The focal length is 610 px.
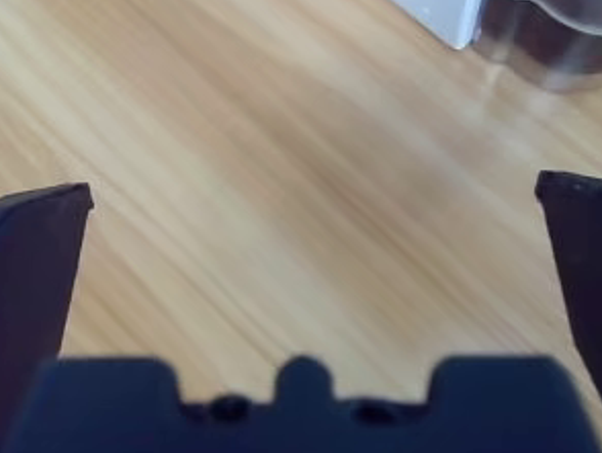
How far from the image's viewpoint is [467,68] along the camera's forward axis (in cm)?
30.9

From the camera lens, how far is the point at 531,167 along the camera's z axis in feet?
0.980

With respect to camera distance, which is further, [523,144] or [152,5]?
[152,5]

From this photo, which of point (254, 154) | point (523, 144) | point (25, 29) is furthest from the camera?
point (25, 29)

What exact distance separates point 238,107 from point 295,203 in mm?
62

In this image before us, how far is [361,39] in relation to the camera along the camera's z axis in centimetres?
32.0

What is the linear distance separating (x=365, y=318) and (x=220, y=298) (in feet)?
0.248

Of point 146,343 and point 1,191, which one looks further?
point 1,191

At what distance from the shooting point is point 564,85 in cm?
29.0

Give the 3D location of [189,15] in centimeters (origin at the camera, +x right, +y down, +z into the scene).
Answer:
(-6.2, -11.8, 33.7)

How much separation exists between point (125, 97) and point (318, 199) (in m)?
0.124

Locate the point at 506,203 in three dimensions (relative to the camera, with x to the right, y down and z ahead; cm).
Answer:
(10.1, -1.1, 29.9)

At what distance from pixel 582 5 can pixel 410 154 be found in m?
0.111

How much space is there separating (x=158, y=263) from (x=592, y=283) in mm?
250

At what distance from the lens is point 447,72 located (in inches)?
12.23

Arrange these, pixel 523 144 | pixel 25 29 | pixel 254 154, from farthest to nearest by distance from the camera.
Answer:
pixel 25 29
pixel 254 154
pixel 523 144

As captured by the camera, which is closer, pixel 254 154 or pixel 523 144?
pixel 523 144

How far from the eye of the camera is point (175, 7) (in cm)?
33.9

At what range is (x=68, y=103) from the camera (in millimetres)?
342

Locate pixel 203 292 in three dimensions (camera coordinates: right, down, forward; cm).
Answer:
(-5.1, 3.4, 31.8)

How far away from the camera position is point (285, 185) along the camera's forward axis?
0.318 metres

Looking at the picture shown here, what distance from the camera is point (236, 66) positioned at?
1.080 ft

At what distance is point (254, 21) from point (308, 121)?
0.065 metres
